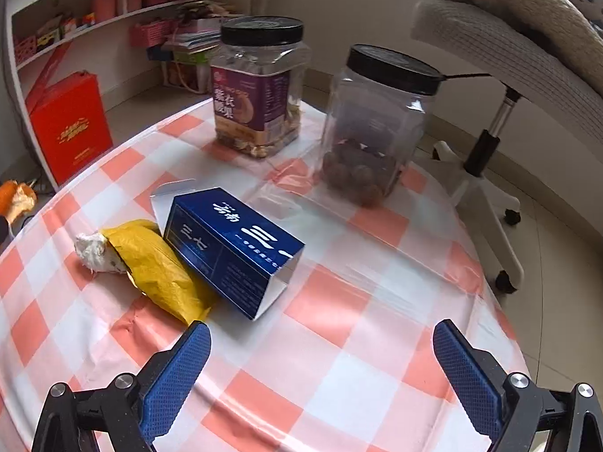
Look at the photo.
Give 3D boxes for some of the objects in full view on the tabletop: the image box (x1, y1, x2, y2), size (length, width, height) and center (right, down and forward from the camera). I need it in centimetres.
blue box: [163, 188, 305, 320], [11.0, 6.8, 5.5], [-5.5, 1.8, 21.5] cm

